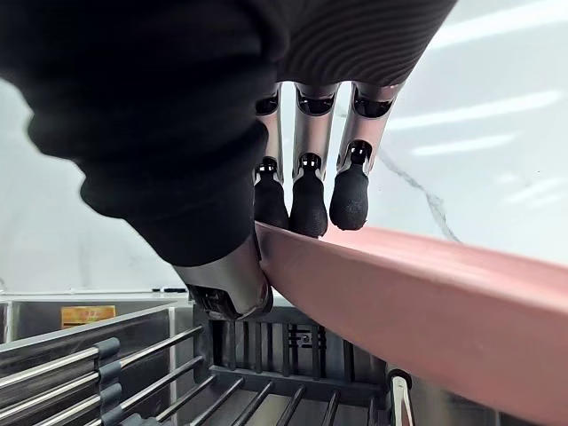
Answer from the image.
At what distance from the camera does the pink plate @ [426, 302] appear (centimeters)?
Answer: Roughly 6.9 cm.
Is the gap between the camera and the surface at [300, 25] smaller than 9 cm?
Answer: yes
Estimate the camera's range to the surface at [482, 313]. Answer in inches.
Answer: The surface at [482, 313] sits about 2.5 in away.
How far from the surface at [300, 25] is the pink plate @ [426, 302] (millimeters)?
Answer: I get 73 mm.
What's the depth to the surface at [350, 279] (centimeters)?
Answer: It's 8.2 cm away.
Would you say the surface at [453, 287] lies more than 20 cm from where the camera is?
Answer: no
